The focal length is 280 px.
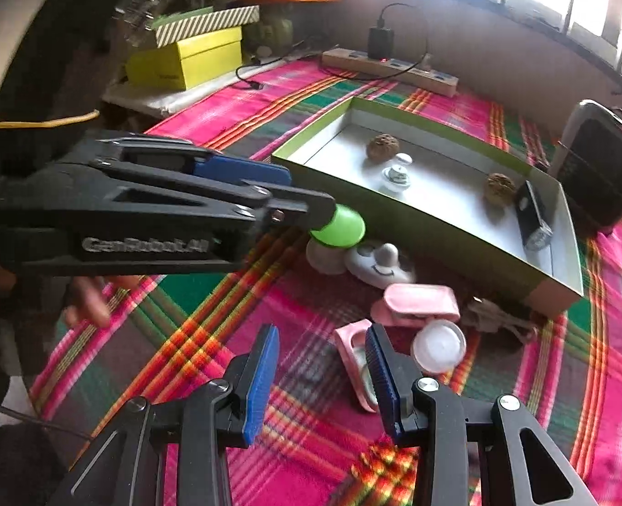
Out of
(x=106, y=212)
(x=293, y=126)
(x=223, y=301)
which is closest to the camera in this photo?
(x=106, y=212)

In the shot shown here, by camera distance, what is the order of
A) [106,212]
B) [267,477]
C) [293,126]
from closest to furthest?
[106,212], [267,477], [293,126]

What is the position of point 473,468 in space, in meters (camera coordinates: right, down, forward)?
(0.086, 0.115, 0.098)

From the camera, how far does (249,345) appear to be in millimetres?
146

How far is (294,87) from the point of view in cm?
36.6

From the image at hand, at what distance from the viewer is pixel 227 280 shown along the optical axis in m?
0.172

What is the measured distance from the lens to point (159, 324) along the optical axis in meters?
0.152

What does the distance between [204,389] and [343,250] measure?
0.115m

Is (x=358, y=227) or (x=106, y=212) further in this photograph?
(x=358, y=227)

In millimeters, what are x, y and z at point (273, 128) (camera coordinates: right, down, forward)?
(-42, -137, 287)

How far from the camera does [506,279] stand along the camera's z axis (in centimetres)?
15.0

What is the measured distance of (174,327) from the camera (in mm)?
152

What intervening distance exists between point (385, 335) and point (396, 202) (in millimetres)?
87

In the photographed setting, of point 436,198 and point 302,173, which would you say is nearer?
point 302,173

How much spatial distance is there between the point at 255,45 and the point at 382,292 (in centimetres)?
63.3

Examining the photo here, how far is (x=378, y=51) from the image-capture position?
407 mm

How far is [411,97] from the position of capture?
360 millimetres

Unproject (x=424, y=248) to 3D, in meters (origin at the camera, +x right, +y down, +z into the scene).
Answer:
(0.074, -0.003, 0.174)

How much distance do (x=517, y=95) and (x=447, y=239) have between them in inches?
20.45

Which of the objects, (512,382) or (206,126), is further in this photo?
(206,126)

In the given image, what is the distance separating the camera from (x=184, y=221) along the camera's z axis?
0.220 ft

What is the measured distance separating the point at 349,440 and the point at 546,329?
0.158 m

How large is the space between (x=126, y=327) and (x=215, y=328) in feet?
0.214
